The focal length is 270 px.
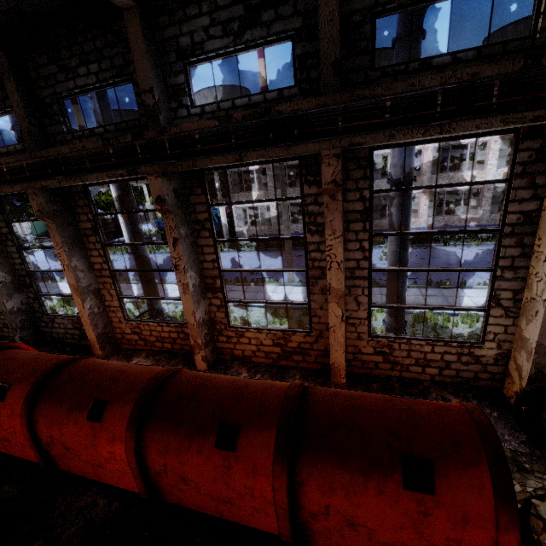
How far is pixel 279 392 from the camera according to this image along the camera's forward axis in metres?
5.26

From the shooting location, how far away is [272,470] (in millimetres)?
4395

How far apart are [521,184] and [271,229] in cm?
2324

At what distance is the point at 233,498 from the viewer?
191 inches

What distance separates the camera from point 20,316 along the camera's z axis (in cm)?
1173

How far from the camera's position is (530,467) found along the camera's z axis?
5.55m

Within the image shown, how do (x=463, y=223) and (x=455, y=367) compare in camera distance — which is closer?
(x=455, y=367)

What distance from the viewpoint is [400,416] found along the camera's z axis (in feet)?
14.6

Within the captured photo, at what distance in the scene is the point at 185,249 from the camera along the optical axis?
8.04 meters

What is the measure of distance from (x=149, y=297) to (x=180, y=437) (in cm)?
609

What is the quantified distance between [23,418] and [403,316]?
1018 cm

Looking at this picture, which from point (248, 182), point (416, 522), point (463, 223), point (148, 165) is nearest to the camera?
point (416, 522)

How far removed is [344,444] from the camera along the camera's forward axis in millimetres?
4281

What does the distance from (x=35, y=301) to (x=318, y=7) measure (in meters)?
14.5

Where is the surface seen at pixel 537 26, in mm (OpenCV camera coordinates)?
(4851, -4522, 5016)

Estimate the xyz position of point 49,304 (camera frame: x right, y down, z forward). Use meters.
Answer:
(-15.07, 2.15, 18.38)

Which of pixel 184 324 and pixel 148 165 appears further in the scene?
pixel 184 324

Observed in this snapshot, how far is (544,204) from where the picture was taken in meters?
5.76

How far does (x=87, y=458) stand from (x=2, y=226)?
10.2 meters

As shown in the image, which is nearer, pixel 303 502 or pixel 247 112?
pixel 303 502

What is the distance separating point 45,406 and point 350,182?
343 inches

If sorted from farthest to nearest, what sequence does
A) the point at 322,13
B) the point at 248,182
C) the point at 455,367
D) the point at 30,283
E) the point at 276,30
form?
the point at 248,182 → the point at 30,283 → the point at 455,367 → the point at 276,30 → the point at 322,13

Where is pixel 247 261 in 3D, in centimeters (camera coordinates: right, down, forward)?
(-216, -99, 2344)
